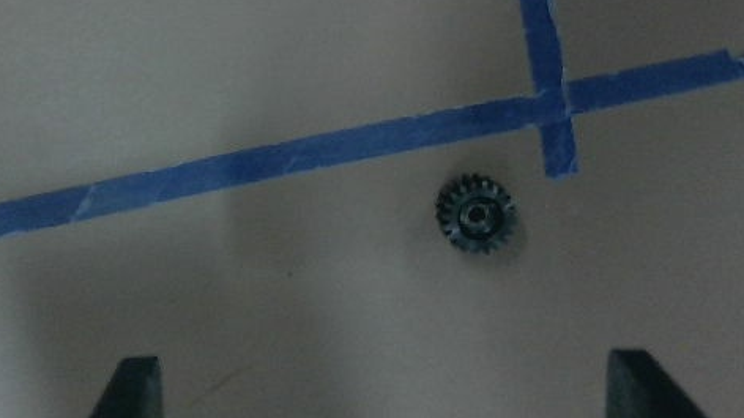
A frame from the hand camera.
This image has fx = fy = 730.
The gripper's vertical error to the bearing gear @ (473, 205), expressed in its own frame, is twenty-two millimetres up.
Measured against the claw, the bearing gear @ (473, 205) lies right.
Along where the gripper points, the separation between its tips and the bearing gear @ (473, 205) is fifty-eight millimetres.
